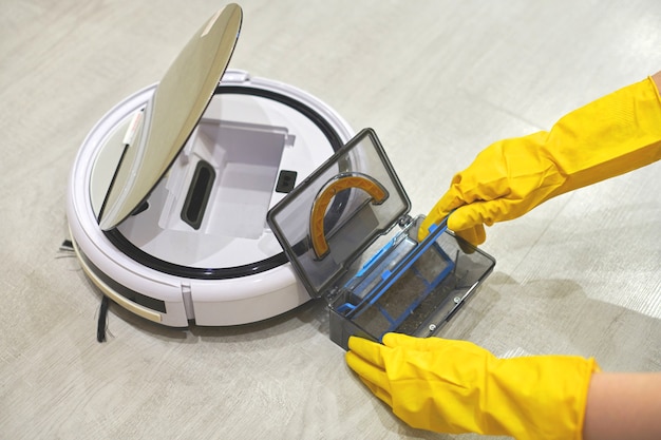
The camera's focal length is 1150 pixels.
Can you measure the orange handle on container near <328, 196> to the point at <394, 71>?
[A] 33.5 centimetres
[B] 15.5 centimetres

[A] 33.5 centimetres

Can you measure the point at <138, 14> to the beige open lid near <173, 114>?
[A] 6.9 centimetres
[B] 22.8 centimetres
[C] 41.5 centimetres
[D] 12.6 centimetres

[C] 41.5 centimetres

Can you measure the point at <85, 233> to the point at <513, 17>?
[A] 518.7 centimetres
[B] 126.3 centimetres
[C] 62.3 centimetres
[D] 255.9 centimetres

[C] 62.3 centimetres

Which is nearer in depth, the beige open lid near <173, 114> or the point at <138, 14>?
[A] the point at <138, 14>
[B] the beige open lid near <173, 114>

[B] the beige open lid near <173, 114>

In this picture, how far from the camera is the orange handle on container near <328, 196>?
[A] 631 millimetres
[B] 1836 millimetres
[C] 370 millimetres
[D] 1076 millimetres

[D] 1076 millimetres

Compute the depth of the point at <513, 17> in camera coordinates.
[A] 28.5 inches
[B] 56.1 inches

[B] 56.1 inches

